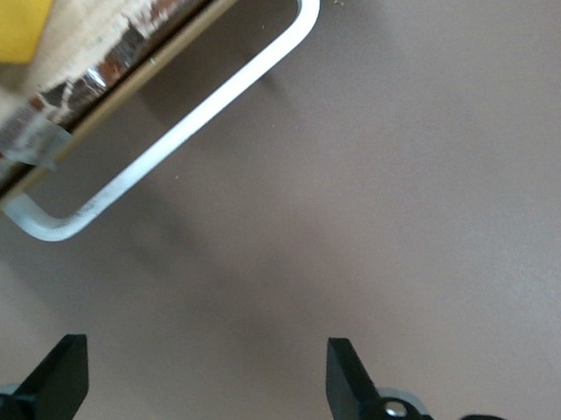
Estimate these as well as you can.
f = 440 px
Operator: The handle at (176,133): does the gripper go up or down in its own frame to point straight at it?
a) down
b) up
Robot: b
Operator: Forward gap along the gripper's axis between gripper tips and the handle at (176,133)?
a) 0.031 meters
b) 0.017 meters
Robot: a
